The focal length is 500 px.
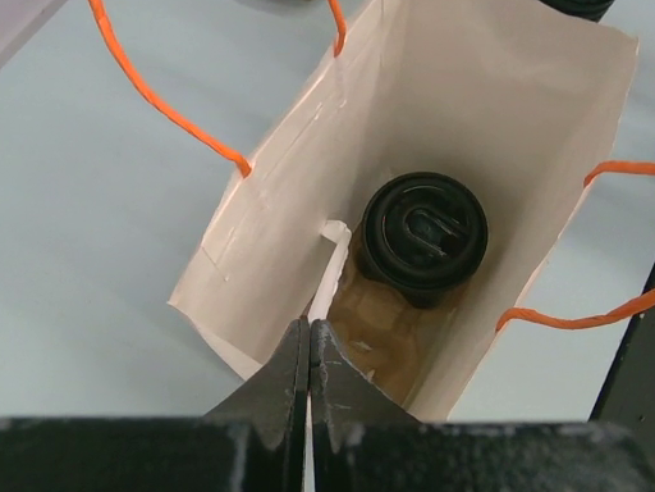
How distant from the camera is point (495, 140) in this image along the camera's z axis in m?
0.328

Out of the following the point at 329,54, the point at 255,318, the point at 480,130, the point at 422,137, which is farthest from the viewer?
the point at 422,137

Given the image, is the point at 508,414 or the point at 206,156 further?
the point at 206,156

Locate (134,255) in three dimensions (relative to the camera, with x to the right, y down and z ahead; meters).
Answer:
(-0.184, 0.009, 0.473)

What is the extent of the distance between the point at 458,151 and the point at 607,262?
22.1cm

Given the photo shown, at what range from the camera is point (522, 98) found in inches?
11.30

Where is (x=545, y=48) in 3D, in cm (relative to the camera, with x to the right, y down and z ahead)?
(10.9, -9.8, 25.5)

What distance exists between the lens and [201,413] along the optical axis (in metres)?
0.419

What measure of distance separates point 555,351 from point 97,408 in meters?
0.405

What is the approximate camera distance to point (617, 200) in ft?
1.630

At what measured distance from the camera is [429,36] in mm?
283

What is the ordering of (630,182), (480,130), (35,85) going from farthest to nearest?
(35,85) > (630,182) > (480,130)

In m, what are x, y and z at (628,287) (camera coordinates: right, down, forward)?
(0.278, 0.039, 0.463)

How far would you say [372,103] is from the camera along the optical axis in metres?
0.317

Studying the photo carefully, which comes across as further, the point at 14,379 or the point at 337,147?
the point at 14,379

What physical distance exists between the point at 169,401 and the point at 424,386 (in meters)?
0.217

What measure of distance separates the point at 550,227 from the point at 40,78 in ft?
1.840

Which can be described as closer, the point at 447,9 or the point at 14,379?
the point at 447,9

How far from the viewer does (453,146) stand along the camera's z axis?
35.6cm

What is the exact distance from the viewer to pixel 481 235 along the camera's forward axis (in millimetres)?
349

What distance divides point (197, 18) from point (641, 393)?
592 mm

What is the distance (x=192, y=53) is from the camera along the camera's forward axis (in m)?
0.565

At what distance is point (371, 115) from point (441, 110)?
4.6cm
